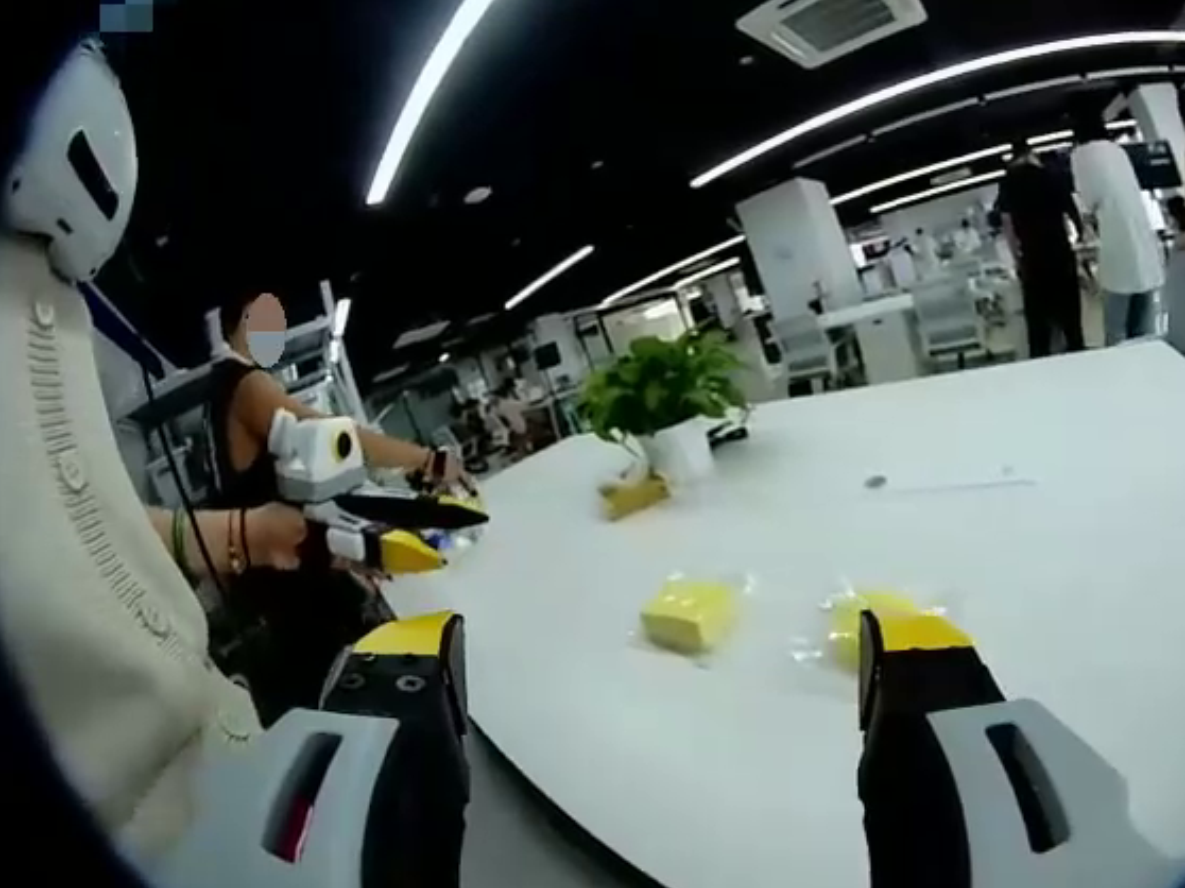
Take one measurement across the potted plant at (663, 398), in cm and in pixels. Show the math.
True span ≈ 27.0 cm
Edges: (639, 444), (698, 333)
Span in pixels = √((698 - 639)² + (444 - 333)²) = 126 px
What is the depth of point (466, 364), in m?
5.686
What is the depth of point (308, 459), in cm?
27.3
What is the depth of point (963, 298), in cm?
258.4
